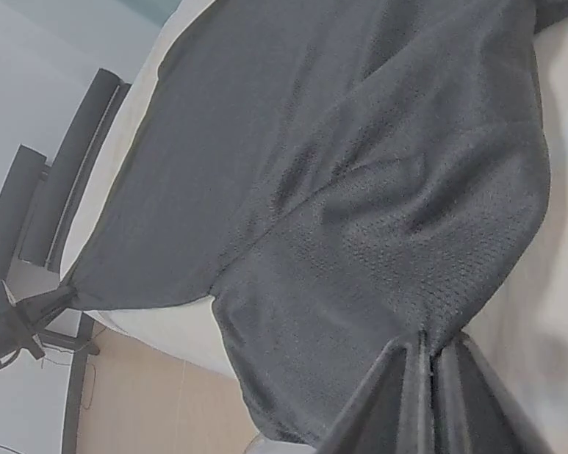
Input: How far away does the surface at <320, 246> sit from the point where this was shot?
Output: I'd estimate 15.0 cm.
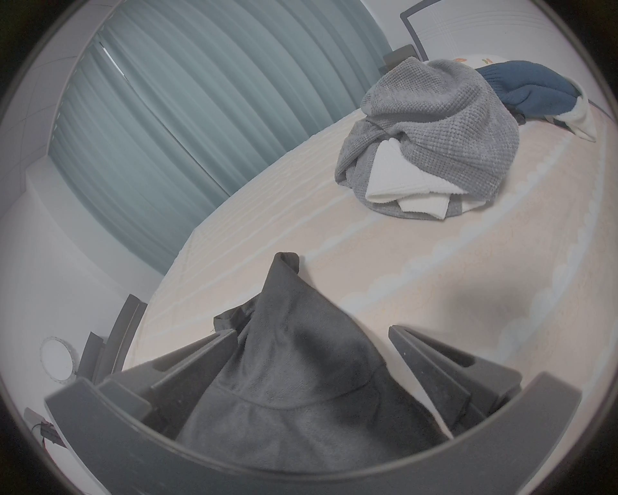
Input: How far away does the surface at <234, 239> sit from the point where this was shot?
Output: I'd estimate 37.4 cm.
